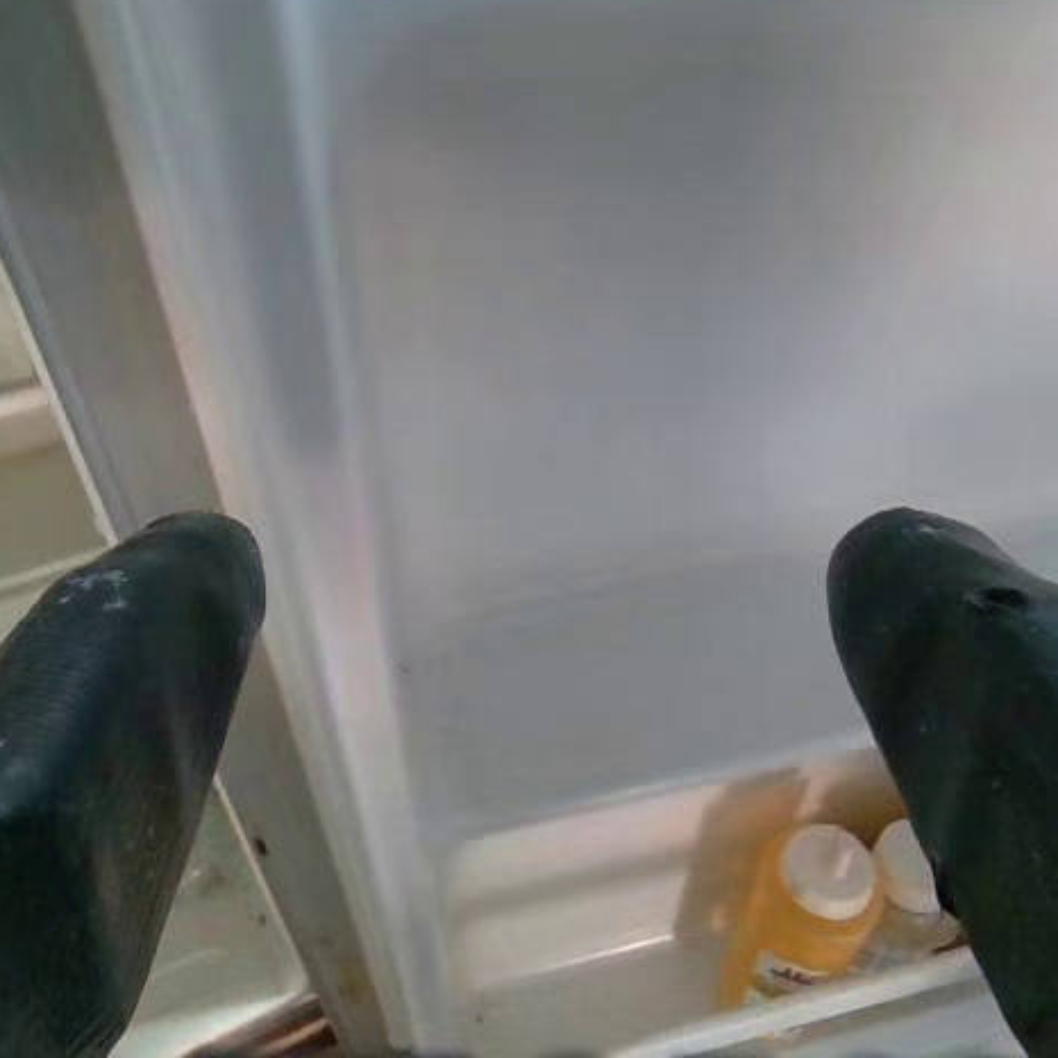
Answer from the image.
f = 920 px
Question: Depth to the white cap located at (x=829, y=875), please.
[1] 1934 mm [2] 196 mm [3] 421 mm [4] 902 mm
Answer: 3

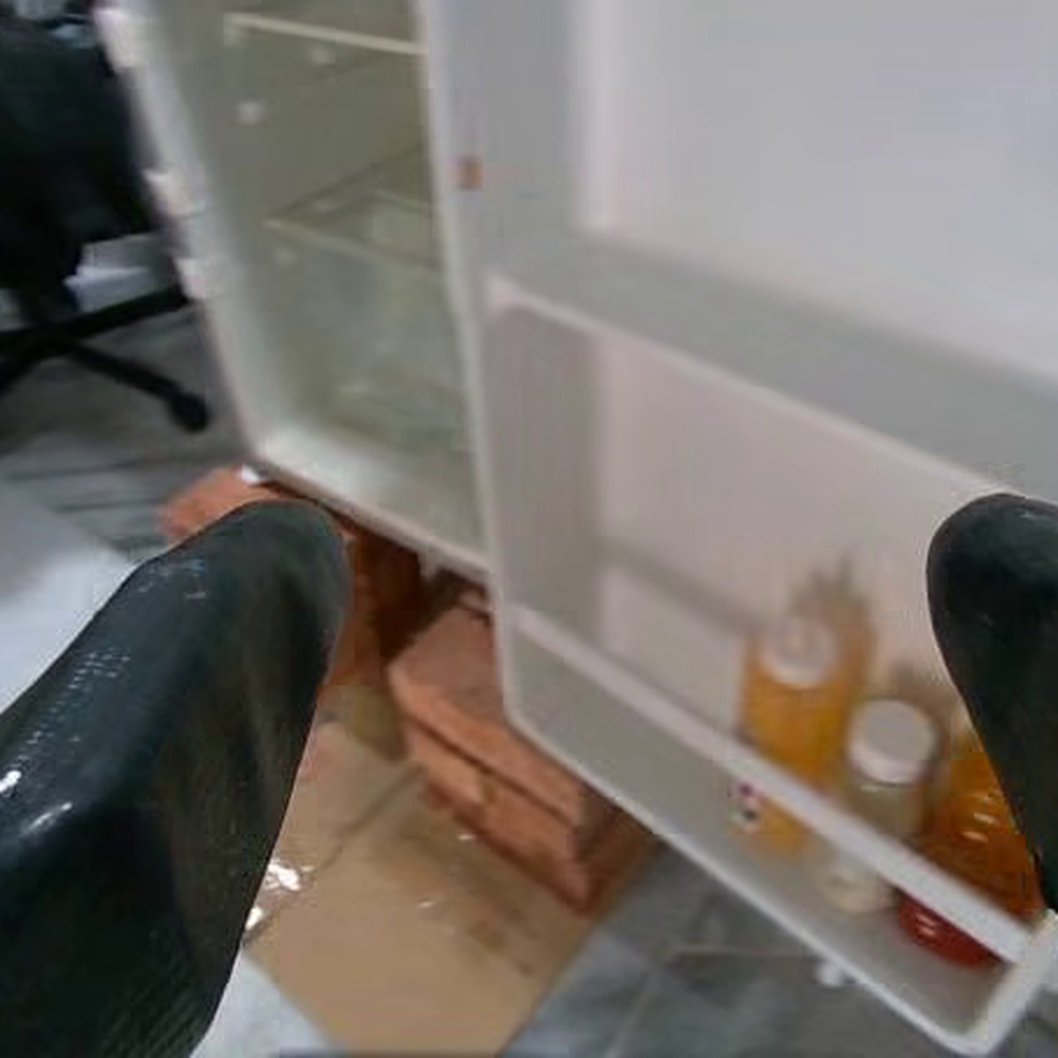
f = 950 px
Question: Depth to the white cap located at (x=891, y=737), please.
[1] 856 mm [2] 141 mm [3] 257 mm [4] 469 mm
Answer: 4

